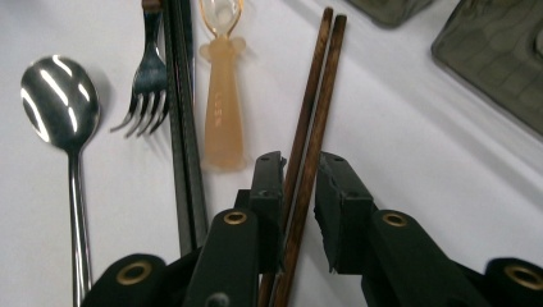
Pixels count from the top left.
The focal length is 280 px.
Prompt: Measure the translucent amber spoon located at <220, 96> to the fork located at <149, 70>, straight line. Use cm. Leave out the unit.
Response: 5

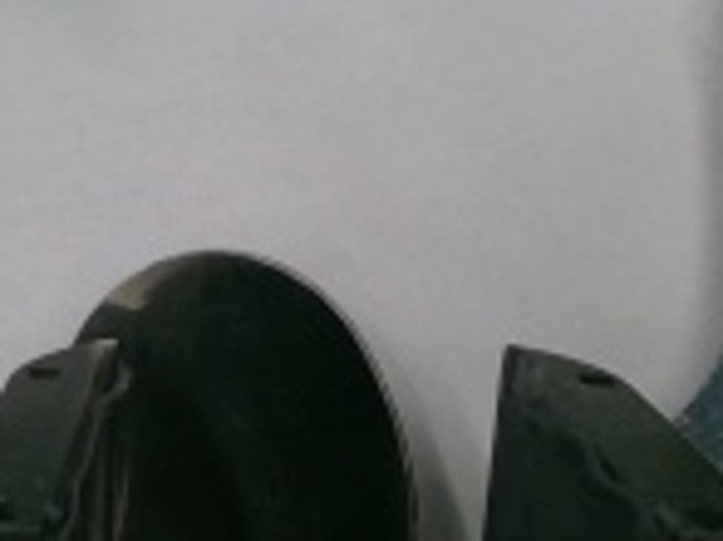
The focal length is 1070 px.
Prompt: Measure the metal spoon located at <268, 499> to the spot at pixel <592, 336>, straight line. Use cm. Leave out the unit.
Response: 5

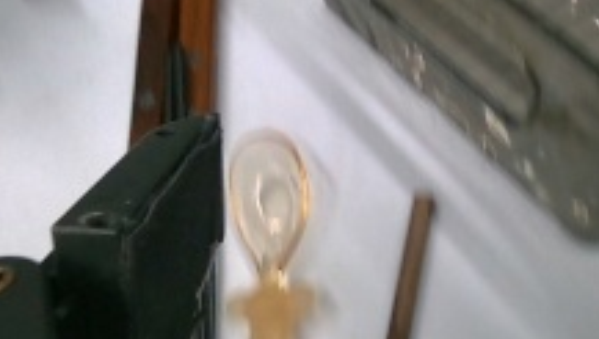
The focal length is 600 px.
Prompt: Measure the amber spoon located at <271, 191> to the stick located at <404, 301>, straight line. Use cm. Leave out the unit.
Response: 6

